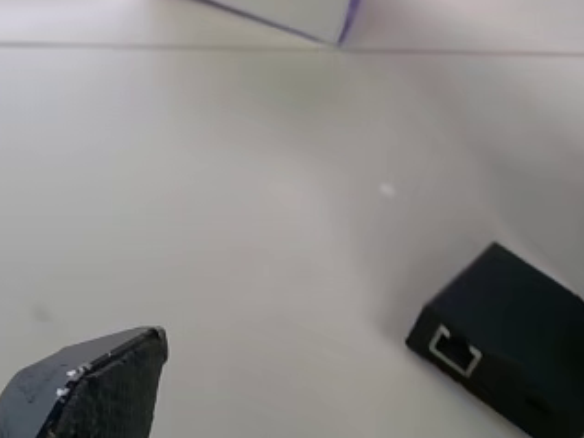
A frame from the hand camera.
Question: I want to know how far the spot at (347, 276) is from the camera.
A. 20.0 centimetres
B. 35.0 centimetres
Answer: A. 20.0 centimetres

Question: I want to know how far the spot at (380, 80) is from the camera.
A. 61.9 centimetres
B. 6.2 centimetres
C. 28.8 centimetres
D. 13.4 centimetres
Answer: C. 28.8 centimetres

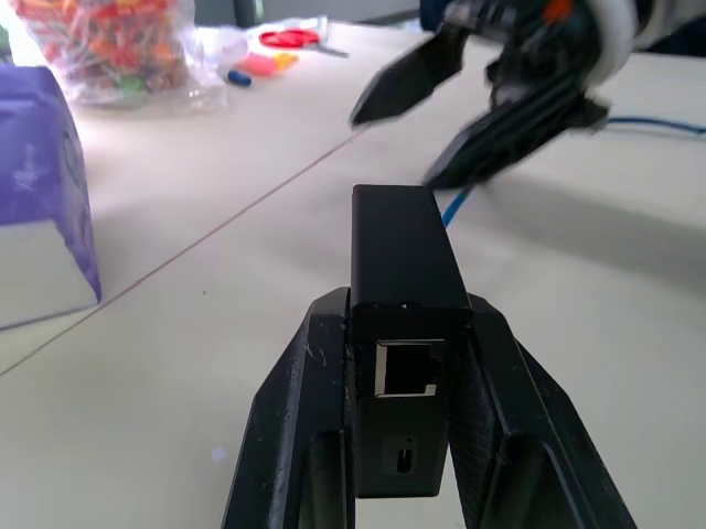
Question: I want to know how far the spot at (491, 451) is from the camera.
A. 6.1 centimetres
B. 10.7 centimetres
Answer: A. 6.1 centimetres

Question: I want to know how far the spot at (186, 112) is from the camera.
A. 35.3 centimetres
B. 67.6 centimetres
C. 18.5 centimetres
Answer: A. 35.3 centimetres

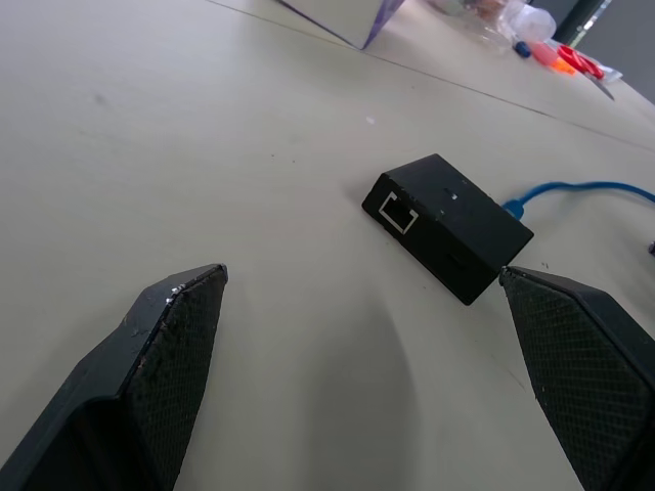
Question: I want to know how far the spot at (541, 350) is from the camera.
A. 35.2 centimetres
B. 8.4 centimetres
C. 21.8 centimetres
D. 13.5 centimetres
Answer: B. 8.4 centimetres

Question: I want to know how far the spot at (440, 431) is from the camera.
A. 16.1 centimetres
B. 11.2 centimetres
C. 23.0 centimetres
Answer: B. 11.2 centimetres

